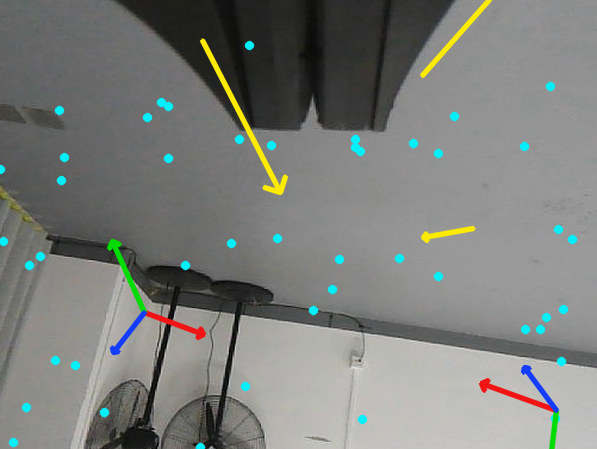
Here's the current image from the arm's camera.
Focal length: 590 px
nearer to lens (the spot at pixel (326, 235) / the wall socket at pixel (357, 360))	spot at pixel (326, 235)
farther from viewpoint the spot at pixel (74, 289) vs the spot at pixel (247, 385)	spot at pixel (247, 385)
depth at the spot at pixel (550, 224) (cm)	220
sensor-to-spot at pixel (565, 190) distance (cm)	195
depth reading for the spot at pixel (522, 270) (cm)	266
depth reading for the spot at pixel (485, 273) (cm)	276
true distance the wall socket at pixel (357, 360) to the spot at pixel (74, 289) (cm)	174
